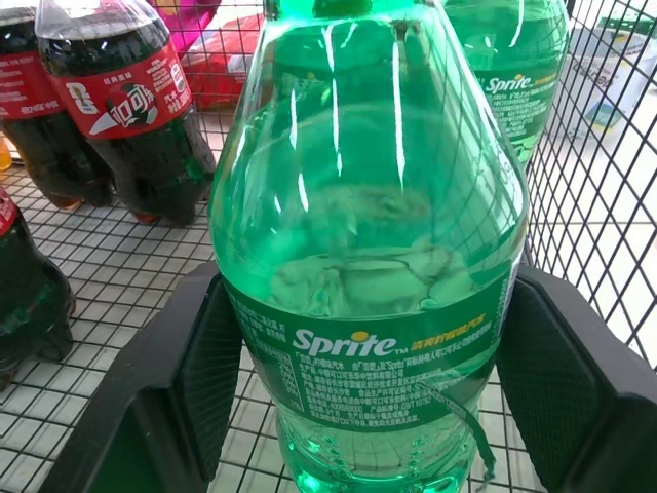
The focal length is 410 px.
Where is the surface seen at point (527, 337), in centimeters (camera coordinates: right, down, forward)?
(3.7, 1.7, 7.4)

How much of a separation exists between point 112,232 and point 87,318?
0.256 feet

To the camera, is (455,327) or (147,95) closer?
(455,327)

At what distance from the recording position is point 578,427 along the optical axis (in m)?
0.062

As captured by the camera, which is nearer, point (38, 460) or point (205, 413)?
point (205, 413)

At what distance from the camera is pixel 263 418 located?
17.0 centimetres

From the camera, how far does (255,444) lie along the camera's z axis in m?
0.162

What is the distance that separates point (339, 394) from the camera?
68 mm

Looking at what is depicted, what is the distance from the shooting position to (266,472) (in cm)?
15.2

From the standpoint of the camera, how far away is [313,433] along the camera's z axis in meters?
0.083

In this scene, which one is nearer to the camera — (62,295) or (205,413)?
(205,413)

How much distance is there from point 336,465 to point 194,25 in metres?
0.425

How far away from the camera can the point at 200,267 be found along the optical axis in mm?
82

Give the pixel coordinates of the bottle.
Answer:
[369,257]

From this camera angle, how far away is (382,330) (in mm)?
60

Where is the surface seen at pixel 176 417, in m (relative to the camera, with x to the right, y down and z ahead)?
(-0.022, 0.026, 0.060)

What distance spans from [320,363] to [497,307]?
0.098 ft
